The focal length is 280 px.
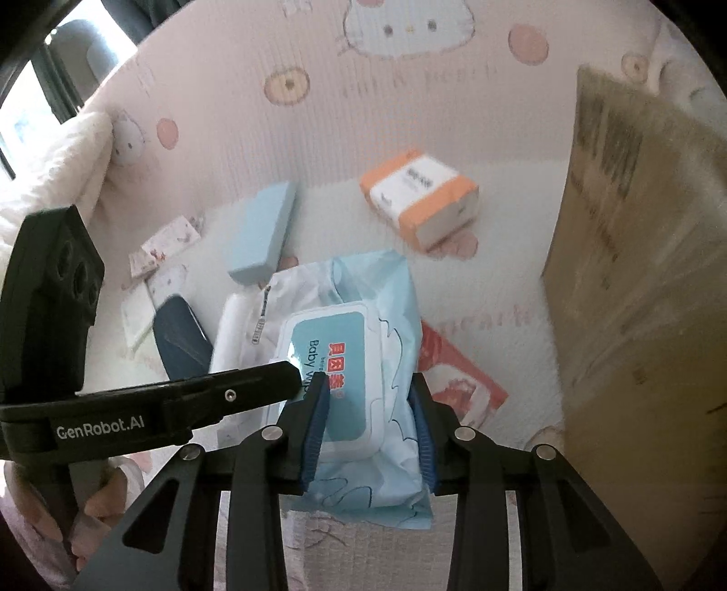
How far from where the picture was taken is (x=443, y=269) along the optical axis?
238 mm

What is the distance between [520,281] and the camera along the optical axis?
20.8 cm

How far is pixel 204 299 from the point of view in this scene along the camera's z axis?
1.047ft

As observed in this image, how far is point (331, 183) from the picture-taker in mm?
370

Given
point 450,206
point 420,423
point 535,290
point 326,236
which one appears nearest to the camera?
point 420,423

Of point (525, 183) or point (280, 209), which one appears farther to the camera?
point (280, 209)

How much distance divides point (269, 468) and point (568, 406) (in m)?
0.175

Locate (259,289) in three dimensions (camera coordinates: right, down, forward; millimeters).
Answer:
(-120, -19, 300)

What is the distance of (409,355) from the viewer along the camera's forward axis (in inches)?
4.86

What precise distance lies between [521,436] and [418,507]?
0.103 metres

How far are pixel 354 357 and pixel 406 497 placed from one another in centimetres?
6.7

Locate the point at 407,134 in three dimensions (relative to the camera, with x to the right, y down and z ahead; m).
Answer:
(0.056, -0.231, 0.325)

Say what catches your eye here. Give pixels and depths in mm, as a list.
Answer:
- red packet (459, 377): 187 mm

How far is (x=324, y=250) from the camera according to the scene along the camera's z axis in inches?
11.57

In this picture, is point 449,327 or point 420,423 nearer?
point 420,423

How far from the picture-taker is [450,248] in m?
0.248

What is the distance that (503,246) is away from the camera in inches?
9.08

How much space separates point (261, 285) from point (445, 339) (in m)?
0.209
